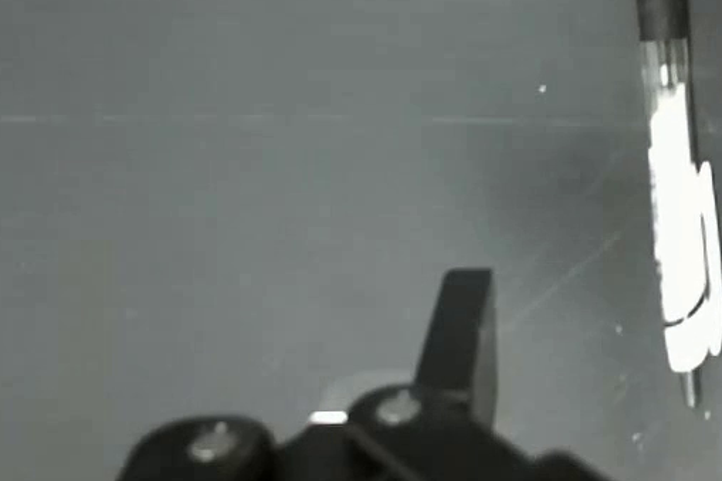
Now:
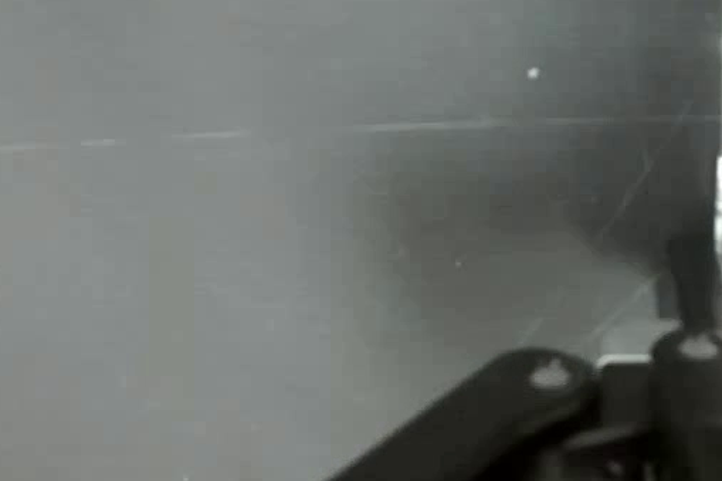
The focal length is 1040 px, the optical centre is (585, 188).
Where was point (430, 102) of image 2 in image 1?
[475, 103]
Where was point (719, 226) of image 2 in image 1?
[653, 195]
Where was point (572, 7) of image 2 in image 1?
[572, 46]
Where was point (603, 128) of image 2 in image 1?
[587, 128]
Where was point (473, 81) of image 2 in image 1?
[504, 91]
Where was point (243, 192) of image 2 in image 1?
[344, 155]
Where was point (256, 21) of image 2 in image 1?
[367, 42]
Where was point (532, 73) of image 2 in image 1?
[543, 87]
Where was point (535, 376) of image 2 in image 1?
on the gripper
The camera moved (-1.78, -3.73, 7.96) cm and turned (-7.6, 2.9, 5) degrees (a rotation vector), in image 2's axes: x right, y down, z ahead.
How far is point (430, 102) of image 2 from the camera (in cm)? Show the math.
Match in image 1: (475, 103)
Lens distortion: small
With the camera's turn undone = (475, 103) rotated by (7.6, -2.9, -5) degrees = (405, -27)
Parallax in y = -27 - 102 = -129 px
Pixels from centre = -27 - 188 = -215 px
Depth = (focal length × move down - pixels from centre × move ahead) / parallax = (1040 × (-3.73) - (-215) × 7.96) / (-129) = (-3879.2 - (-1711.4)) / (-129) = -2167.8 / (-129) = 16.8 cm
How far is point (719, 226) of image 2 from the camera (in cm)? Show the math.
Match in image 1: (653, 195)
Lens distortion: small
With the camera's turn undone = (653, 195) rotated by (7.6, -2.9, -5) degrees = (595, 53)
Parallax in y = 53 - 226 = -173 px
Pixels from centre = 53 - 188 = -135 px
Depth = (focal length × move down - pixels from centre × move ahead) / parallax = (1040 × (-3.73) - (-135) × 7.96) / (-173) = (-3879.2 - (-1074.6)) / (-173) = -2804.6 / (-173) = 16.2 cm
